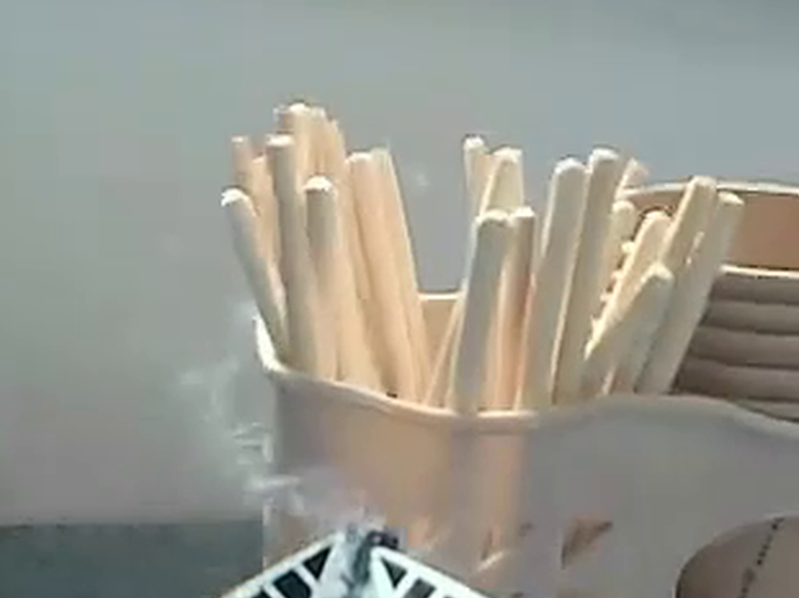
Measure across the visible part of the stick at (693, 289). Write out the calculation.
Actual size ~ 3.9 cm
Edges: (650, 393), (734, 193)
Apparent size = sqrt((734 - 650)**2 + (393 - 193)**2) = 217 px
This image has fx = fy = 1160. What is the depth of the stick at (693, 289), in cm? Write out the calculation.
Depth = focal length * actual size / apparent size = 1160 * 3.9 / 217 = 20.8 cm
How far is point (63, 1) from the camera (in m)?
0.41
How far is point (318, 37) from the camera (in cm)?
43.5
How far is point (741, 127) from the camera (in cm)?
48.4
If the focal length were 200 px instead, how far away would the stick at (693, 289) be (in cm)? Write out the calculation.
Depth = focal length * actual size / apparent size = 200 * 3.9 / 217 = 3.6 cm
